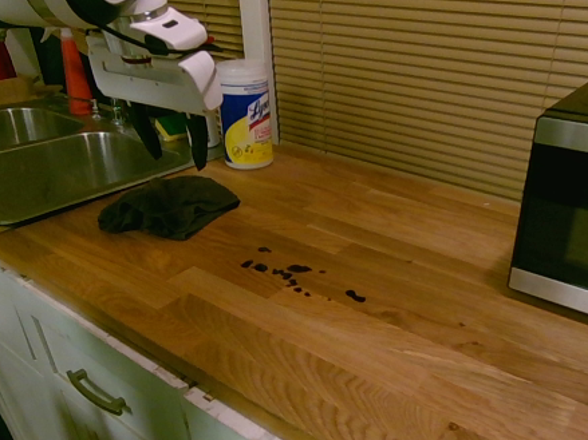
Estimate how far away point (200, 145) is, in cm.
73.7
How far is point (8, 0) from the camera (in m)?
0.53
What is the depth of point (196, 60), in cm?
64.1
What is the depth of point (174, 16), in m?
0.65
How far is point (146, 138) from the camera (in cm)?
77.6
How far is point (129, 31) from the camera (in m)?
0.62
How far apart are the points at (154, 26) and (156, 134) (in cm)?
19.1
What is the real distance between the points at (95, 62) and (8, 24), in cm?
14.1
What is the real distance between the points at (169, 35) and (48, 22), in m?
0.12
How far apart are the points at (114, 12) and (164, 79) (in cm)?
12.1
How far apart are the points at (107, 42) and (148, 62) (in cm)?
4.9
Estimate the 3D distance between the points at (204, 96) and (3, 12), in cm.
21.5
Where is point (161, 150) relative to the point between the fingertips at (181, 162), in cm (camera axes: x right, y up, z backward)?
-3.4, 2.1, -1.2
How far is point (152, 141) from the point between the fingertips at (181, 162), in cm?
5.1
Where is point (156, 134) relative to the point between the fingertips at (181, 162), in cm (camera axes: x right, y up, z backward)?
-3.6, 4.0, 0.5
